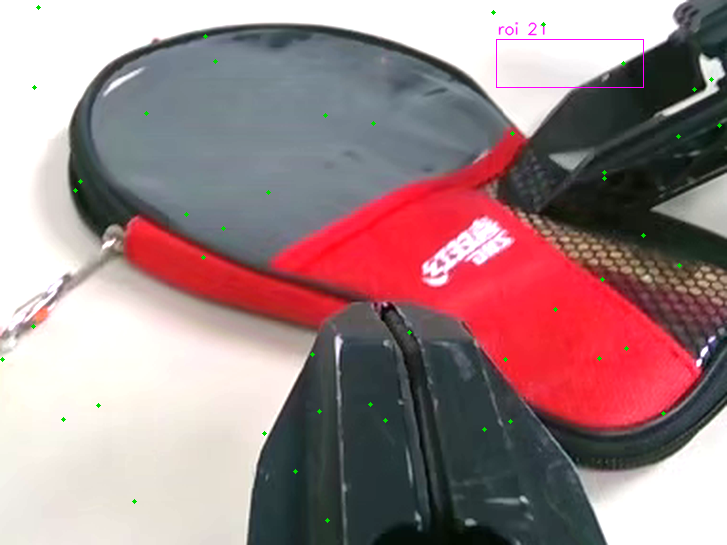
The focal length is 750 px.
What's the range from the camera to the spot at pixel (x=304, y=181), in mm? Approx. 279 mm.
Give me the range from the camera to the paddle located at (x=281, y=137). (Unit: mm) Approx. 302 mm.
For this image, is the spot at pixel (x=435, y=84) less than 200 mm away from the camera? Nope.
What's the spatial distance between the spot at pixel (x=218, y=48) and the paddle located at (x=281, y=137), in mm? Approx. 84 mm.
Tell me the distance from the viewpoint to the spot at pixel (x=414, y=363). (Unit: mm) Approx. 76 mm.
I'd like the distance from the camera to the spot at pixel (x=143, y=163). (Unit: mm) Approx. 279 mm.
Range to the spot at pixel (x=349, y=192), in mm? Approx. 275 mm.
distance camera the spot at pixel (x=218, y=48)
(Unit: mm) Approx. 356 mm.
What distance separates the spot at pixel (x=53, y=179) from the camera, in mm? Approx. 308 mm.
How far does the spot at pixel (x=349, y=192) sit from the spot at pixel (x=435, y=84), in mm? Approx. 93 mm.
